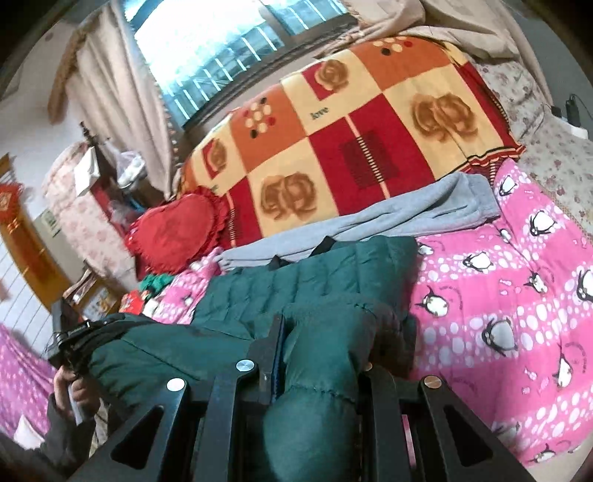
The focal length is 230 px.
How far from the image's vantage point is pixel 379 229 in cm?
48.6

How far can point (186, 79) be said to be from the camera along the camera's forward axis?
0.964 meters

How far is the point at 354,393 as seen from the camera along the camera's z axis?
0.229ft

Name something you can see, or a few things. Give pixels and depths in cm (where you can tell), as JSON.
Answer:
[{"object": "grey garment", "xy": [408, 219], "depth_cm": 45.5}, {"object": "pink penguin blanket", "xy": [519, 297]}]

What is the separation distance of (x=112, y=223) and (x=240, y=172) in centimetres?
87.4

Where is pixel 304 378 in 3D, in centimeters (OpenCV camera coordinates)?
(0.2, 4.3, 7.6)

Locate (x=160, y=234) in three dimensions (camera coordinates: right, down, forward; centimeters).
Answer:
(-54.8, -10.8, 79.1)

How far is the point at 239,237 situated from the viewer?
30.25 inches

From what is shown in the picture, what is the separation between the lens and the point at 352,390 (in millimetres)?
70

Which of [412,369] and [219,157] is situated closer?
[412,369]

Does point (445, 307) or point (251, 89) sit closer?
point (445, 307)

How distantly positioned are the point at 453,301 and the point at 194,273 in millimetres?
774

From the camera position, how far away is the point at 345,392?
0.069 m

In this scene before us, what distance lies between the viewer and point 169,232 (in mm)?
793

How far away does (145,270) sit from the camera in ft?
2.736

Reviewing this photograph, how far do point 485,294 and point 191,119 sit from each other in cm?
142.1

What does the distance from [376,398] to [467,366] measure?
0.701 feet

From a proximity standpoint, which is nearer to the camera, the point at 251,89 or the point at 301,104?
the point at 301,104
